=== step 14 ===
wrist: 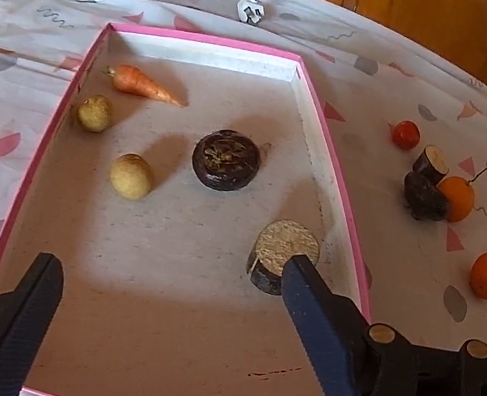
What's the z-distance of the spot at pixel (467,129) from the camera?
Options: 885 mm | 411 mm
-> 411 mm
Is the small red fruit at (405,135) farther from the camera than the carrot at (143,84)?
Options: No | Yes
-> Yes
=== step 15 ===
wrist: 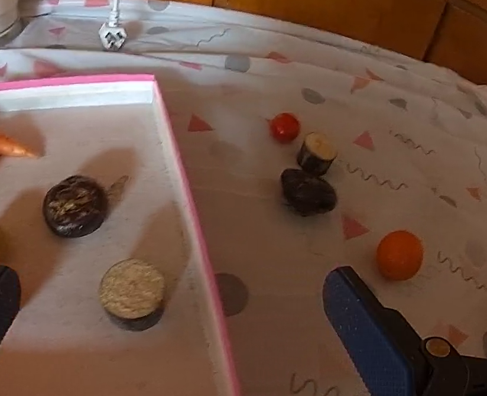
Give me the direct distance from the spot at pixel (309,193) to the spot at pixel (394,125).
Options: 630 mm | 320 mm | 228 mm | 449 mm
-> 228 mm
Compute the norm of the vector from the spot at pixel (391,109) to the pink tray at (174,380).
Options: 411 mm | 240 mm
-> 411 mm
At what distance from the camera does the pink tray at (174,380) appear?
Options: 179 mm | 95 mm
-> 179 mm
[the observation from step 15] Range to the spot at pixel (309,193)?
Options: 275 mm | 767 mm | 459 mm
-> 275 mm
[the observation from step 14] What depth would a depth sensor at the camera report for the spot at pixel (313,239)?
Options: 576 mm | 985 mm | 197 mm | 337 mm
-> 197 mm
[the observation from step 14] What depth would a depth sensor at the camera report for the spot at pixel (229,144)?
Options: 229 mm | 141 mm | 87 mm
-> 229 mm
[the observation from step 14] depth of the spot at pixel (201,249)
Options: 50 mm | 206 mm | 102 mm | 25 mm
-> 206 mm
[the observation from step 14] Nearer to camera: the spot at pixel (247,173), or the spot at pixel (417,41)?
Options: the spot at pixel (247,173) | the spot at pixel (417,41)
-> the spot at pixel (247,173)
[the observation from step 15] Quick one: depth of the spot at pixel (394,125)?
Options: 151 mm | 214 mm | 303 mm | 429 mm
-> 429 mm
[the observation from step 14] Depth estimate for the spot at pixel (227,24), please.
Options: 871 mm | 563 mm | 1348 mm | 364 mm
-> 364 mm
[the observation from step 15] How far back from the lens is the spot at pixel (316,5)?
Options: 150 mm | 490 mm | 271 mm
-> 490 mm
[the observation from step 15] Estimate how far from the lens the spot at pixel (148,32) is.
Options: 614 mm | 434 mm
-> 434 mm
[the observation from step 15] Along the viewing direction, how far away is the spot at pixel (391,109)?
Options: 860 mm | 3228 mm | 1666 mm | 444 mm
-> 444 mm
